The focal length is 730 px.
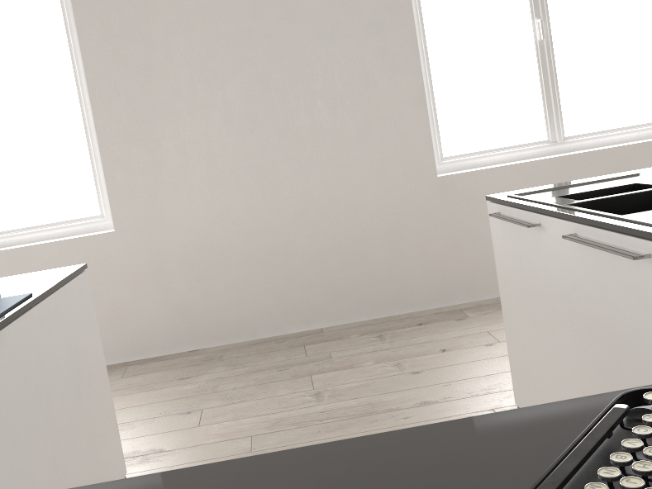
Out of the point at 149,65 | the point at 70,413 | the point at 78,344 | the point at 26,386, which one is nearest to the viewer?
the point at 26,386

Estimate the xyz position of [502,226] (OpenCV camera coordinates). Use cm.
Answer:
(61, -6, 254)

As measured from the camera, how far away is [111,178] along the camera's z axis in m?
4.45

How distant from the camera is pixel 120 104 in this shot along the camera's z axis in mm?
4391

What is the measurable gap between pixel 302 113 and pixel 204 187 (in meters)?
0.76

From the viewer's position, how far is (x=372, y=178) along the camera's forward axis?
4589mm

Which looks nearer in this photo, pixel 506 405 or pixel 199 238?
pixel 506 405

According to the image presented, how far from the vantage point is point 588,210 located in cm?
194

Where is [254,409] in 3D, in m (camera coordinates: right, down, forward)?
(-0.33, 0.76, 3.42)

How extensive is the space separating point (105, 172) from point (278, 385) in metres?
1.77

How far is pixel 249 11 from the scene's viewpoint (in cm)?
438

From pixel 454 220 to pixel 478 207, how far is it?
0.56 ft

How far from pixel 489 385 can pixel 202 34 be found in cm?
264

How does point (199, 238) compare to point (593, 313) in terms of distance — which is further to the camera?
point (199, 238)

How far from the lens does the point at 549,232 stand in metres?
2.12

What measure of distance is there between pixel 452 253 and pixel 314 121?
4.00 ft

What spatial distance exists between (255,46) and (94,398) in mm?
2666

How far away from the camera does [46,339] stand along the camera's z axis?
2027 millimetres

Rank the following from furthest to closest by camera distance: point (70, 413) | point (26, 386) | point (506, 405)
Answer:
point (506, 405), point (70, 413), point (26, 386)

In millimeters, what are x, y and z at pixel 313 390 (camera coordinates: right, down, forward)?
(-61, 699, 3552)

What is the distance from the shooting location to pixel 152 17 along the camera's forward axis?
434 cm

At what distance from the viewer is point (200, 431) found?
10.7 feet
